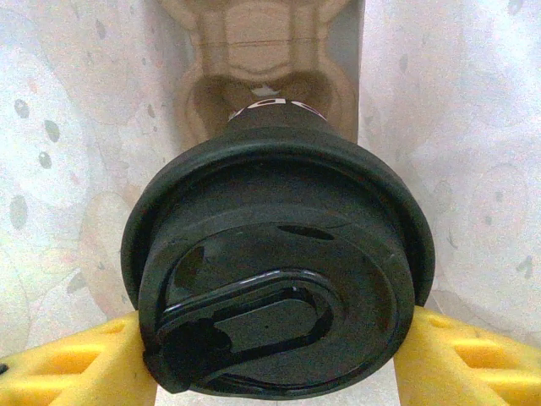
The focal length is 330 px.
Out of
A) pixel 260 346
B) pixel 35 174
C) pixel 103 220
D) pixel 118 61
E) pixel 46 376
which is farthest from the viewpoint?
pixel 118 61

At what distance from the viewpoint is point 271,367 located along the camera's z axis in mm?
90

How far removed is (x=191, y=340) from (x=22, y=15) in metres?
0.126

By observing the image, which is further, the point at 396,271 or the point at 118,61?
the point at 118,61

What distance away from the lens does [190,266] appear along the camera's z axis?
0.248 ft

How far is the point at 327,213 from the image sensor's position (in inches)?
2.69

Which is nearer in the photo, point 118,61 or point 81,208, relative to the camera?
point 81,208

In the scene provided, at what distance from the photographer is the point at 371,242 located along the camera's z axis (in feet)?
0.234

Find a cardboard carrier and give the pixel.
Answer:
[254,35]

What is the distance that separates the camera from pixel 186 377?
87mm

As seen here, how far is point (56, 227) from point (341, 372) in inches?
4.32

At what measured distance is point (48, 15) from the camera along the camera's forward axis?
12.8 cm

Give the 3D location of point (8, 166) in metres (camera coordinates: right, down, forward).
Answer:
(-0.085, -0.012, 0.106)

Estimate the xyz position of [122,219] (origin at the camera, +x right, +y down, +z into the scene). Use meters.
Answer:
(-0.071, 0.008, 0.157)

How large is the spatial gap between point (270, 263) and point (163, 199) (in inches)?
1.20

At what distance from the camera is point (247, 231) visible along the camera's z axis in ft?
0.234

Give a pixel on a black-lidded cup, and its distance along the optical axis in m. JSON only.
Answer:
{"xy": [279, 280], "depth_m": 0.075}

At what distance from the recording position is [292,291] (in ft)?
0.261

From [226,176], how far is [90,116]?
4.14 inches
